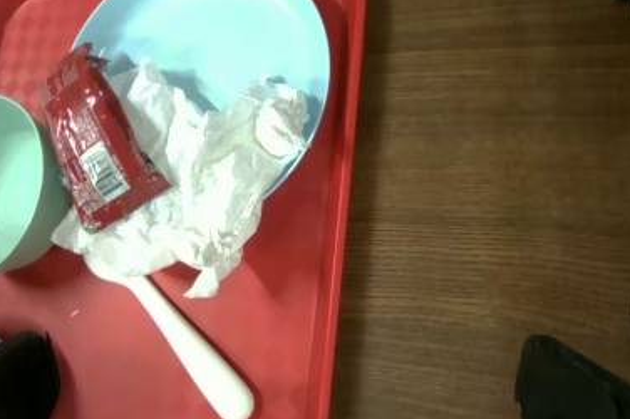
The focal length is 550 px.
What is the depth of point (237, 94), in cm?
33.9
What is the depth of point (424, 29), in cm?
31.5
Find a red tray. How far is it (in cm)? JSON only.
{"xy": [133, 414], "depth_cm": 31.3}
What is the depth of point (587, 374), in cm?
7.4
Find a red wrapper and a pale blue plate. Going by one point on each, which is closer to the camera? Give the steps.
Red wrapper: at (114, 178), depth ≈ 31.0 cm
Pale blue plate: at (211, 12), depth ≈ 35.8 cm
Compare the depths: 31.0 < 35.8
Closer: red wrapper
